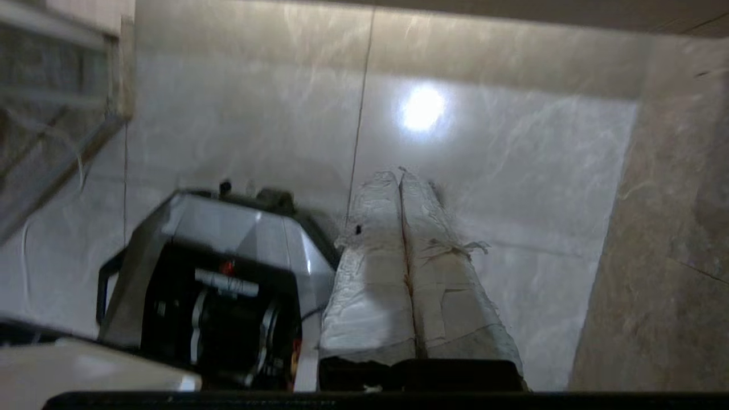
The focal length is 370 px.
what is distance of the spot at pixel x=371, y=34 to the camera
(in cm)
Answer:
77.7 centimetres.
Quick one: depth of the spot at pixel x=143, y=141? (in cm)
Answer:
90.5 centimetres.
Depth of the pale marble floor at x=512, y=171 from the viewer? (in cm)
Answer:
77.7 centimetres.
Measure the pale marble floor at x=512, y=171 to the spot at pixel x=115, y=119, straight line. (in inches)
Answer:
36.7 inches.
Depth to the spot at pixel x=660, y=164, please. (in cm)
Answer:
62.9 centimetres.
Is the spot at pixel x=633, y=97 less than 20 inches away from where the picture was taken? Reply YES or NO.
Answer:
NO.
